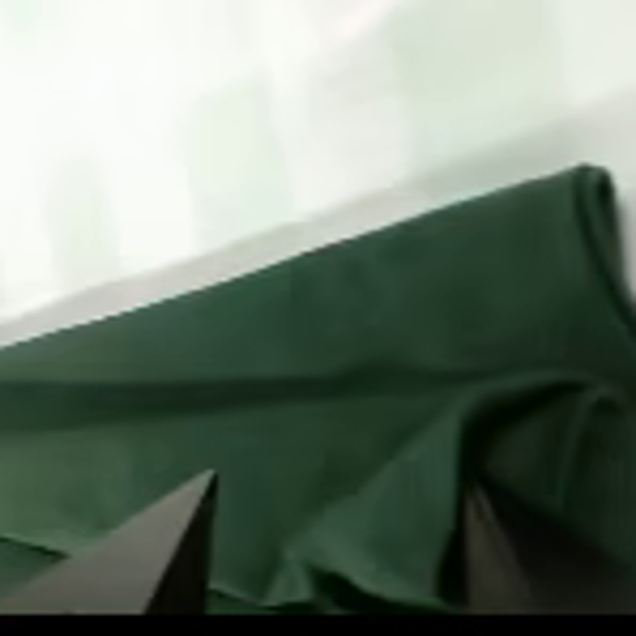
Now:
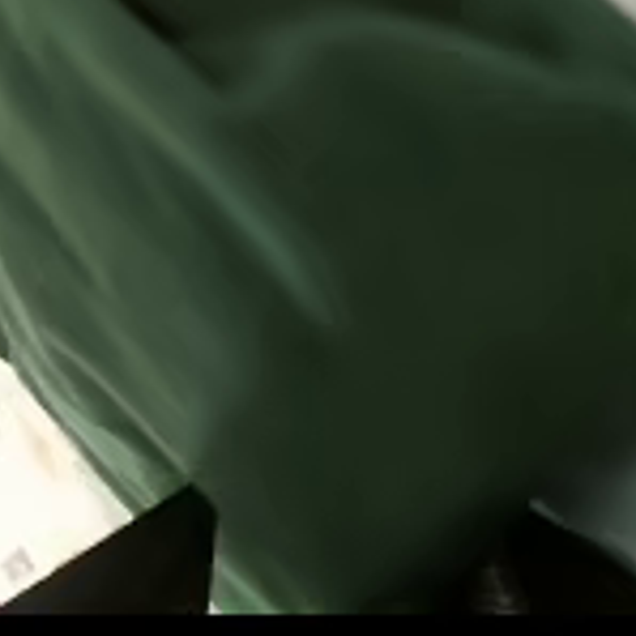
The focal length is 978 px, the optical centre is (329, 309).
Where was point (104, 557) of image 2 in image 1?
on the gripper
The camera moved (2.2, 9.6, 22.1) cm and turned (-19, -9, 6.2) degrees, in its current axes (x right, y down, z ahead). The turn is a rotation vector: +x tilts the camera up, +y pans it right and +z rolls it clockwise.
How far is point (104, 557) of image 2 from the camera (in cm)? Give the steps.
Same point in image 1: it moves with the camera, so can't triangulate
Estimated depth: about 14.8 cm
